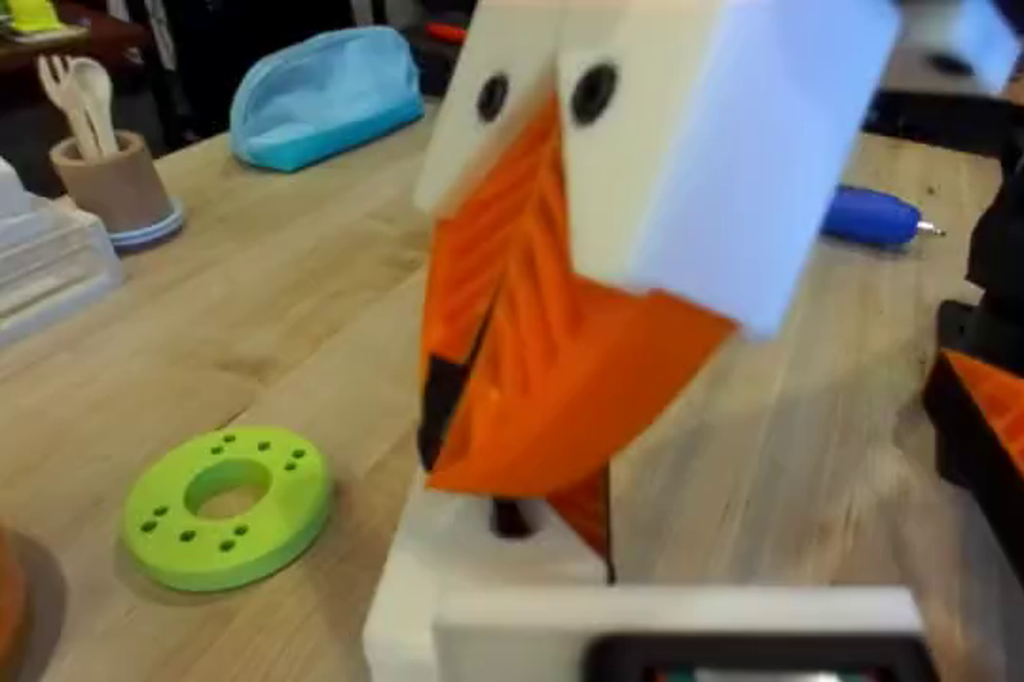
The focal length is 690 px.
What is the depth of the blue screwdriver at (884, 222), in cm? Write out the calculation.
Actual size ≈ 4.2 cm
Endpoints: (880, 245), (889, 196)
Apparent size = sqrt((889 - 880)^2 + (245 - 196)^2) = 50 px
Depth = focal length * actual size / apparent size = 690 * 4.2 / 50 = 58.0 cm
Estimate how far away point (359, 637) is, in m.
0.295
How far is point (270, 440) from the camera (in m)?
0.352
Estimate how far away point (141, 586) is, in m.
0.304
